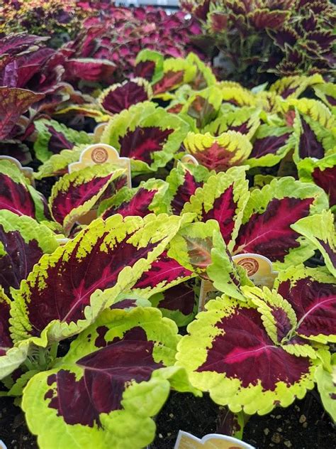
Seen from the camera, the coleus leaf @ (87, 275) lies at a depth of 47.2 centimeters.
